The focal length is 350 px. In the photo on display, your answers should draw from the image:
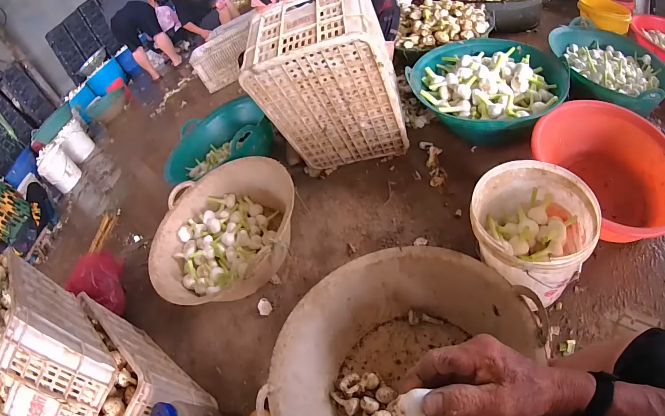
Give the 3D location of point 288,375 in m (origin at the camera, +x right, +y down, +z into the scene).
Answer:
(-0.095, 0.338, 0.659)

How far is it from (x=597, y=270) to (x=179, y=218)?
131.7cm

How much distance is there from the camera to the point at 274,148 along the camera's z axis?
146.9 cm

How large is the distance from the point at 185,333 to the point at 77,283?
433 millimetres

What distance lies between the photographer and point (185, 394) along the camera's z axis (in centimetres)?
72.4

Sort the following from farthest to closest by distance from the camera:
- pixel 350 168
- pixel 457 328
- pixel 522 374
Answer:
pixel 350 168 > pixel 457 328 > pixel 522 374

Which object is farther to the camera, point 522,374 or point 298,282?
point 298,282

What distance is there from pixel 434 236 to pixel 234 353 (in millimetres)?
647

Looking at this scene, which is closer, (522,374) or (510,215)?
(522,374)

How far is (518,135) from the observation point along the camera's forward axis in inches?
38.91

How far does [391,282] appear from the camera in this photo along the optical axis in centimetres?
77.2

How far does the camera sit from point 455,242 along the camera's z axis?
2.936 feet

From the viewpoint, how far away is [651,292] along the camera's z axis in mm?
591

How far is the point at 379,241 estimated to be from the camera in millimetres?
974

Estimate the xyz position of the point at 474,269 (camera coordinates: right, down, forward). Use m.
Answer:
(0.285, 0.117, 0.661)

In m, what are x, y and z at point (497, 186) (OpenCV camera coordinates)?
(0.364, -0.059, 0.726)

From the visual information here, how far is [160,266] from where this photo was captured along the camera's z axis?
103.5cm

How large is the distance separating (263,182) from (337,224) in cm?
29.8

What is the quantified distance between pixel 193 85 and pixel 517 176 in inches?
108.98

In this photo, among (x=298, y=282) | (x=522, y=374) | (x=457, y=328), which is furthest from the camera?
(x=298, y=282)

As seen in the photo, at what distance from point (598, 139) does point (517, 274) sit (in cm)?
62.1

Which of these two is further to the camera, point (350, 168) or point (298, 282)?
point (350, 168)

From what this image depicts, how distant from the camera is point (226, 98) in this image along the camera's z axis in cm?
224.2
